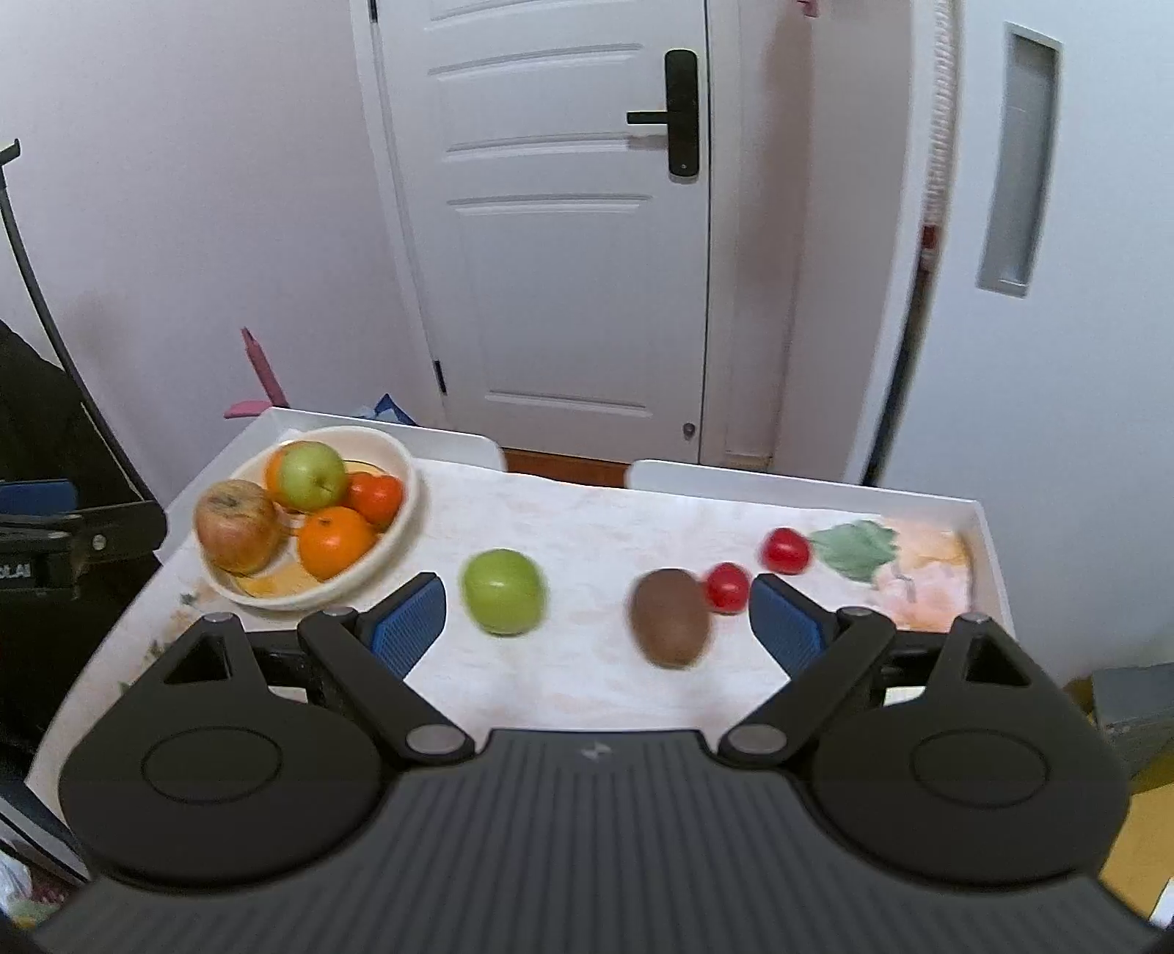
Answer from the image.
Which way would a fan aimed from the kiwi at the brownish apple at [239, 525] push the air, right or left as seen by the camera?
Left

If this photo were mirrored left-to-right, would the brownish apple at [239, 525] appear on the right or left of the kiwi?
Right

